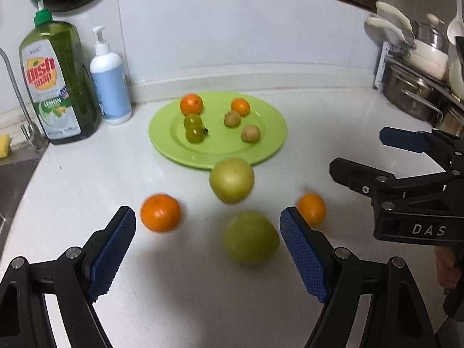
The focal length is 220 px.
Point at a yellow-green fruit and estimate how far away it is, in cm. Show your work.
Position in the image: (232, 180)
Endpoints: (213, 192), (252, 167)
Span in pixels = sqrt((252 - 213)**2 + (192 - 167)**2) = 46 px
Real span ~ 4.8 cm
Depth = focal length * real span / span in pixels = 220 * 4.8 / 46 = 23.0 cm
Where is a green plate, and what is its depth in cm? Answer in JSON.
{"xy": [272, 141], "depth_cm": 30.7}
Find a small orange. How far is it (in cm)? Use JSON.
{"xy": [311, 209], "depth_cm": 19.8}
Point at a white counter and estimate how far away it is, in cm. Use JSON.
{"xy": [76, 180], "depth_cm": 27.8}
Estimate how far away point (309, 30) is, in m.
0.426
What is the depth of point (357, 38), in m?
0.449
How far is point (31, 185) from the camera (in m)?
0.267
